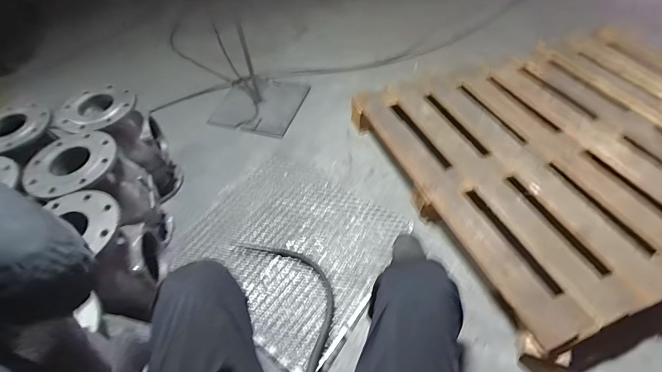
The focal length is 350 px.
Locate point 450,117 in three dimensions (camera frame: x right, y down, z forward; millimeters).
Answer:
(430, -248, 1257)

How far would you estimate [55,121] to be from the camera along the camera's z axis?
3.168ft

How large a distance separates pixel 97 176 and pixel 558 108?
146.6 centimetres

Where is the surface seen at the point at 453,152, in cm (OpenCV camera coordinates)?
(40.8, -11.2, 116.1)

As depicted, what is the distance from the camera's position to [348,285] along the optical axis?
3.304 ft

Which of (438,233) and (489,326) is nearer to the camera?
(489,326)

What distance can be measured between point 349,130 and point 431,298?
3.208 ft

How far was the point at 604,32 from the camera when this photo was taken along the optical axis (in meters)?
1.517

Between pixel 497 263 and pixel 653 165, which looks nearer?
pixel 497 263

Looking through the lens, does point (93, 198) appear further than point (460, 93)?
No

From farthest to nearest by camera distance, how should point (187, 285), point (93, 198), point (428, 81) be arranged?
point (428, 81) → point (93, 198) → point (187, 285)

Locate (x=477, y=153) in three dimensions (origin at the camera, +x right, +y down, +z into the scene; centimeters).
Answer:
(48.1, -10.7, 115.0)

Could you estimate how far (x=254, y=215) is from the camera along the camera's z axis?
116.1 cm

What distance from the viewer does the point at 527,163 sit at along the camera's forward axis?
110.3cm

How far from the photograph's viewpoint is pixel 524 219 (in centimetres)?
98.7

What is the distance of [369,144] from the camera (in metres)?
1.345

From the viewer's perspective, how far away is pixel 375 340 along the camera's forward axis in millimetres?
510

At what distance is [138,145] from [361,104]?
77.2 centimetres

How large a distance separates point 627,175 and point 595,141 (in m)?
0.153

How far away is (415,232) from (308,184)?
40.6cm

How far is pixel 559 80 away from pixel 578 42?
12.09 inches

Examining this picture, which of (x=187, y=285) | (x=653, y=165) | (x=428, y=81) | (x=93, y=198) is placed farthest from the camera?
(x=428, y=81)

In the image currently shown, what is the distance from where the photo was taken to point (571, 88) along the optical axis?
131.0 centimetres
